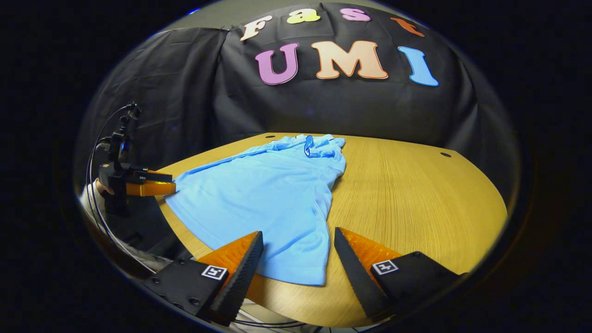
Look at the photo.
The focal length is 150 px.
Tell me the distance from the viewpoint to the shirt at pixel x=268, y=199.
around 24.5 centimeters
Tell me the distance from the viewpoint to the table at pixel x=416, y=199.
around 19.6 centimeters
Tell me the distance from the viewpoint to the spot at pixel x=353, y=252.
around 9.4 centimeters
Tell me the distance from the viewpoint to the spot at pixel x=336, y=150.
around 42.6 centimeters
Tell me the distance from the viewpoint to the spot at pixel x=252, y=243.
around 11.4 centimeters
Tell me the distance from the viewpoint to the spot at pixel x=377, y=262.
around 7.1 centimeters
